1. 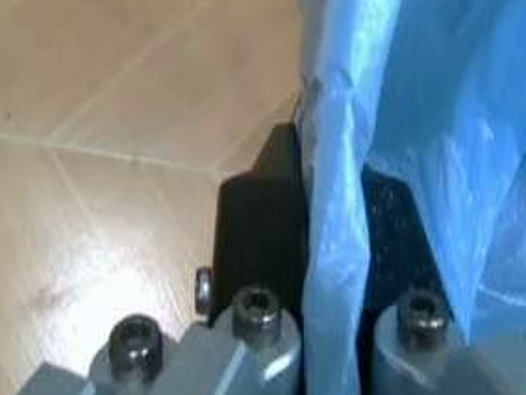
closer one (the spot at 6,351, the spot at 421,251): the spot at 421,251
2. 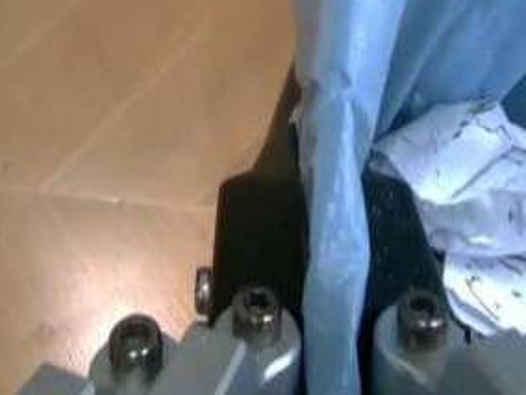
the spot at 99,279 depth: 0.755 m
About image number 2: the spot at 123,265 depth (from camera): 0.761 m
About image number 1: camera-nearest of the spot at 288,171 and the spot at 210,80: the spot at 288,171
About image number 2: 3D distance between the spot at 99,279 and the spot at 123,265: 0.032 m
